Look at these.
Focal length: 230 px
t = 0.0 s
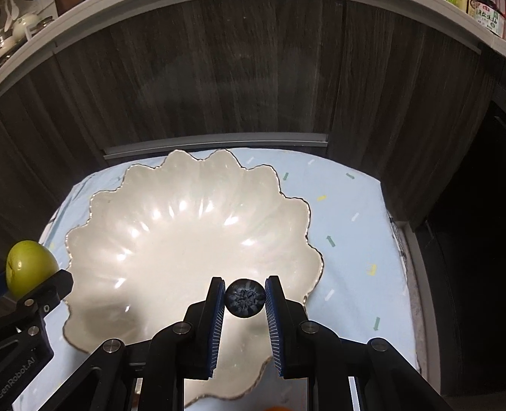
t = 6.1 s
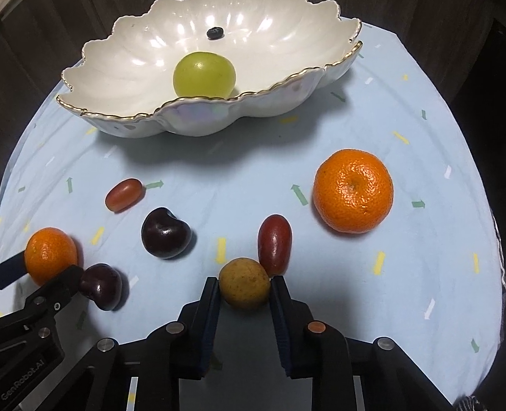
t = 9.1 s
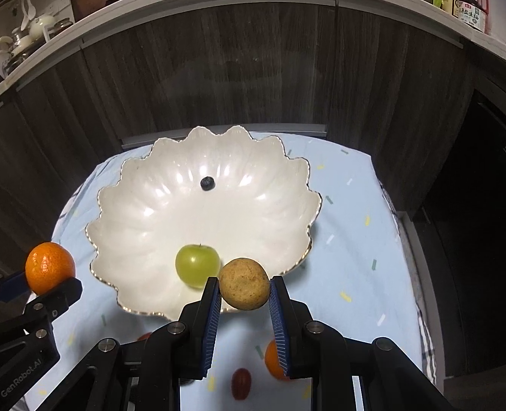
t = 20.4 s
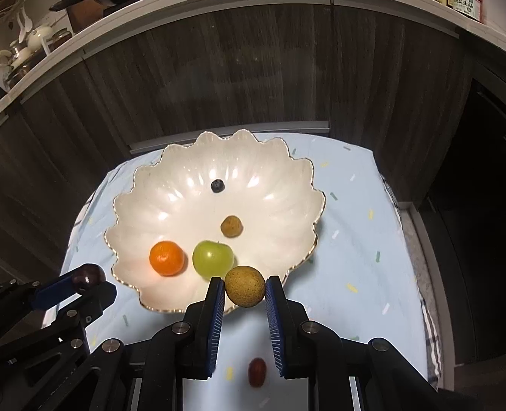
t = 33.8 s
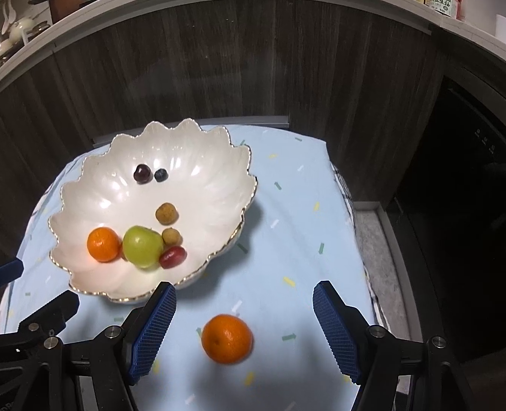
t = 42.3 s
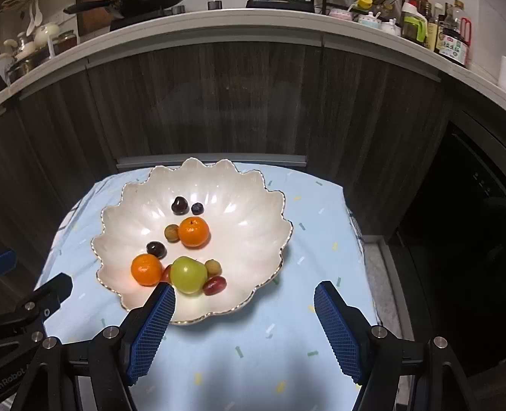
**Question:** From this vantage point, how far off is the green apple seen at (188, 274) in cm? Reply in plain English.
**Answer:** The range from the camera to the green apple seen at (188, 274) is 27.1 centimetres.

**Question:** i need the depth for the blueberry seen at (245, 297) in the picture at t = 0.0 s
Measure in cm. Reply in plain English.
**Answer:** From the lens, the blueberry seen at (245, 297) in the picture at t = 0.0 s is about 11.4 centimetres away.

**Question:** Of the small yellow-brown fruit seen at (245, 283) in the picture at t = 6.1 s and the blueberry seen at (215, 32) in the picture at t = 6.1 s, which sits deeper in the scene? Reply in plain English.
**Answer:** Given the small yellow-brown fruit seen at (245, 283) in the picture at t = 6.1 s and the blueberry seen at (215, 32) in the picture at t = 6.1 s, the farther one from the lens is the blueberry.

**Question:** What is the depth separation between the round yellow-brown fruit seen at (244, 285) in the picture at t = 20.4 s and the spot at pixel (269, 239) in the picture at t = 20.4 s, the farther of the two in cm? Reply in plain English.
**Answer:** The difference in camera distance, the spot at pixel (269, 239) in the picture at t = 20.4 s minus the round yellow-brown fruit seen at (244, 285) in the picture at t = 20.4 s, is 19.6 centimetres.

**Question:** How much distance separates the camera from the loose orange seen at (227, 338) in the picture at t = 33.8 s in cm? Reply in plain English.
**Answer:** The loose orange seen at (227, 338) in the picture at t = 33.8 s is at a depth of 17.6 centimetres.

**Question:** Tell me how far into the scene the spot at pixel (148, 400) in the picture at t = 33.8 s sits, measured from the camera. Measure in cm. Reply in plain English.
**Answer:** The spot at pixel (148, 400) in the picture at t = 33.8 s is at a depth of 15.6 centimetres.

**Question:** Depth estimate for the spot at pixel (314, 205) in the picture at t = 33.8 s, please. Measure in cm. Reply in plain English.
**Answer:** The estimated depth of the spot at pixel (314, 205) in the picture at t = 33.8 s from the camera is 30.9 centimetres.

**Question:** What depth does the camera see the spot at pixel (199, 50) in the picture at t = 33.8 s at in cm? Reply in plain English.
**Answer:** From the look of it, the spot at pixel (199, 50) in the picture at t = 33.8 s is 42.7 centimetres from the camera.

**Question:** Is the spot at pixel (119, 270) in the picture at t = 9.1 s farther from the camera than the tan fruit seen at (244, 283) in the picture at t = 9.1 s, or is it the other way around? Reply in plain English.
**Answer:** Between the spot at pixel (119, 270) in the picture at t = 9.1 s and the tan fruit seen at (244, 283) in the picture at t = 9.1 s, the one lying at greater depth is the spot at pixel (119, 270) in the picture at t = 9.1 s.

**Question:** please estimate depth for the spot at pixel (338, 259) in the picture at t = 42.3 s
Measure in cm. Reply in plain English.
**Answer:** The estimated depth of the spot at pixel (338, 259) in the picture at t = 42.3 s from the camera is 33.5 centimetres.

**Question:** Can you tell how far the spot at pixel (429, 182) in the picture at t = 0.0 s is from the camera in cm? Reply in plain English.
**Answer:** The distance from the camera to the spot at pixel (429, 182) in the picture at t = 0.0 s comes out to 56.3 centimetres.

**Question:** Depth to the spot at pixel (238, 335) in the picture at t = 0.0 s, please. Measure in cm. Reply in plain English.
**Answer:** Measured from the camera, the spot at pixel (238, 335) in the picture at t = 0.0 s is 20.5 centimetres away.

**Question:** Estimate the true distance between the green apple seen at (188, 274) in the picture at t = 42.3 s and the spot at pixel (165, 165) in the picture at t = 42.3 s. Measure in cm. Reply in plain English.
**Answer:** The estimated distance from the spot at pixel (165, 165) in the picture at t = 42.3 s to the green apple seen at (188, 274) in the picture at t = 42.3 s is 45.7 centimetres.

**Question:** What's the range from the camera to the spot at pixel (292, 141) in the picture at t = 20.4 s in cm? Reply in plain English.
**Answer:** Looking through the camera, the spot at pixel (292, 141) in the picture at t = 20.4 s is about 43.7 centimetres away.

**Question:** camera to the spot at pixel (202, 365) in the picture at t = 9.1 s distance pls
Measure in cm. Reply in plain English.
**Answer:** The picture puts the spot at pixel (202, 365) in the picture at t = 9.1 s at a depth of 5.8 centimetres.

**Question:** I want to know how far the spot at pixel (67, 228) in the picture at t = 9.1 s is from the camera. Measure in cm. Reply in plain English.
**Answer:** The range from the camera to the spot at pixel (67, 228) in the picture at t = 9.1 s is 31.8 centimetres.

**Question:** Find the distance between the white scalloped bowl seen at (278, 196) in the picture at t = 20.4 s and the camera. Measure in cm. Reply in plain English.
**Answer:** The camera is separated from the white scalloped bowl seen at (278, 196) in the picture at t = 20.4 s by 33.8 centimetres.

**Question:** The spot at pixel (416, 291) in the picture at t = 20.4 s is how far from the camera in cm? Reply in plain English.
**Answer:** Looking through the camera, the spot at pixel (416, 291) in the picture at t = 20.4 s is about 22.3 centimetres away.

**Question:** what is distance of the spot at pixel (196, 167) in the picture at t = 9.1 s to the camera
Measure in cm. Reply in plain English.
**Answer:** The distance between the lens and the spot at pixel (196, 167) in the picture at t = 9.1 s is 35.6 centimetres.

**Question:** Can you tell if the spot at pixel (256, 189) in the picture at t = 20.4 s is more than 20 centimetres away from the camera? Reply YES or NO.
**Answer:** YES

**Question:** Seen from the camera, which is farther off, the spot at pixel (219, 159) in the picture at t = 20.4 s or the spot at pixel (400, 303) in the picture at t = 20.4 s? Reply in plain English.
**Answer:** From the camera's viewpoint, the farther of the spot at pixel (219, 159) in the picture at t = 20.4 s and the spot at pixel (400, 303) in the picture at t = 20.4 s is the spot at pixel (219, 159) in the picture at t = 20.4 s.

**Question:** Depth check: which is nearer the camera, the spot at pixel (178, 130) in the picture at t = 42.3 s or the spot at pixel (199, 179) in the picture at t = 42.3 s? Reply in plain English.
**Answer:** Between the spot at pixel (178, 130) in the picture at t = 42.3 s and the spot at pixel (199, 179) in the picture at t = 42.3 s, the lens is nearest to the spot at pixel (199, 179) in the picture at t = 42.3 s.

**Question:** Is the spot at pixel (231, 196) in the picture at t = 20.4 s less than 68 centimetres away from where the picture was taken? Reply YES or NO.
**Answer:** YES

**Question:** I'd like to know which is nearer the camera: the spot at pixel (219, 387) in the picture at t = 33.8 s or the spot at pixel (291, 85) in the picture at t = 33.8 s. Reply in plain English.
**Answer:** Between the spot at pixel (291, 85) in the picture at t = 33.8 s and the spot at pixel (219, 387) in the picture at t = 33.8 s, the nearer to the camera turns out to be the spot at pixel (219, 387) in the picture at t = 33.8 s.

